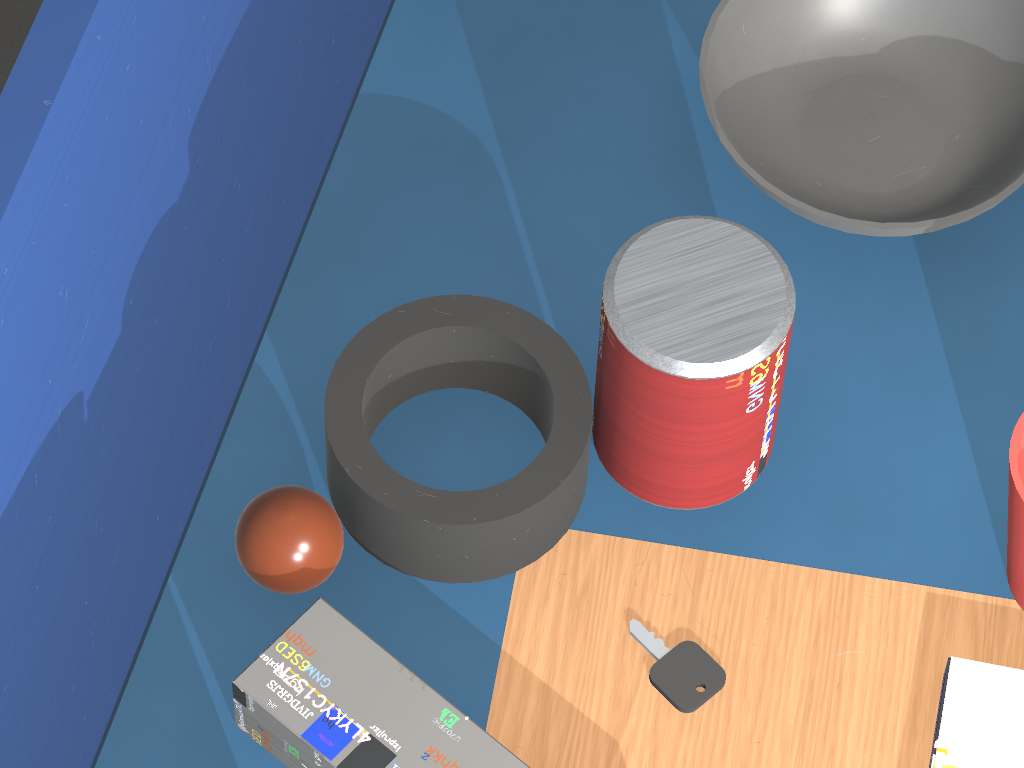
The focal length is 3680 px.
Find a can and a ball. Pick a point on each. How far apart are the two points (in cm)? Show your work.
Can: at (691, 361), depth ≈ 138.8 cm
Ball: at (289, 539), depth ≈ 142.4 cm
Offset across the image ≈ 16.9 cm
Depth offset = 142.4 - 138.8 = 3.6 cm
Total distance = √(offset across the image² + depth offset²) = √(16.9² + 3.6²) = 17.3 cm
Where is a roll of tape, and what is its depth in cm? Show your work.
Location: (466, 359)
Edge pixels: (458, 295), (458, 582)
Apparent size = 582 - 295 = 287 px
True size ≈ 11.5 cm
Depth = focal length · true size / apparent size = 3680 · 11.5 / 287 = 147.5 cm
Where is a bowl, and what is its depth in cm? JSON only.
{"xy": [871, 107], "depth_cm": 158.1}
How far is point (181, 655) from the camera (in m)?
1.442
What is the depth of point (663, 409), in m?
1.414
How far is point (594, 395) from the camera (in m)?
1.478
